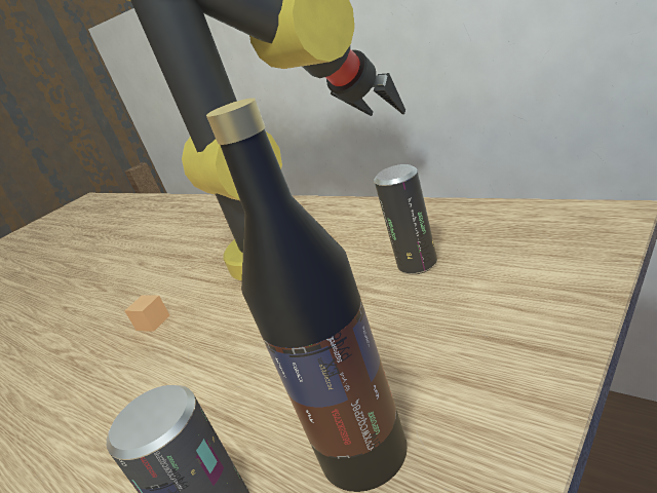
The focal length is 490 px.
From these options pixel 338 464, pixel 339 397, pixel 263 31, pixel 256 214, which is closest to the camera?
pixel 256 214

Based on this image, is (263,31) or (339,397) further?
(263,31)

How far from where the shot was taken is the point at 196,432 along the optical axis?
1.134 ft

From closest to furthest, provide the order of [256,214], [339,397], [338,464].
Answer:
[256,214]
[339,397]
[338,464]

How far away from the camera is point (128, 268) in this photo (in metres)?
0.941

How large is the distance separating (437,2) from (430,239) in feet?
1.743

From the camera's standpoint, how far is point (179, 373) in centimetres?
59.6

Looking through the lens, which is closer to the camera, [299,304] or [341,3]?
[299,304]

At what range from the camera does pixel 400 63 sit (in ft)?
3.321

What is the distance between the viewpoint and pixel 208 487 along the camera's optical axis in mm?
355

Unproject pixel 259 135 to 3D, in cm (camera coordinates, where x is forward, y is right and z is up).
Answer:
(28.6, -4.0, 6.5)

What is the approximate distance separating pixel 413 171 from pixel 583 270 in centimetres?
21.8

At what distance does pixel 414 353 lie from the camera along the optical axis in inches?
19.88

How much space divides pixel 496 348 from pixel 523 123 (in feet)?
1.962

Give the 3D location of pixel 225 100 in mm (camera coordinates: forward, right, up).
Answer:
(658, -138, 196)

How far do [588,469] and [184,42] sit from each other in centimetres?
107.0

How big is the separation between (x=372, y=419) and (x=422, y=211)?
30.1cm

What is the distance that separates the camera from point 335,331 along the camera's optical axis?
1.052 ft

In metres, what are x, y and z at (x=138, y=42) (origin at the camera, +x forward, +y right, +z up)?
(1.484, -0.575, 0.615)

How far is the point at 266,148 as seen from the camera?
291 mm

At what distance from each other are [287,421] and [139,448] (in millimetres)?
177

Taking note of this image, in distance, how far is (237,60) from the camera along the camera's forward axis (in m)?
1.279

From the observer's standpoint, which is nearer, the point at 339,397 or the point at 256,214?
the point at 256,214
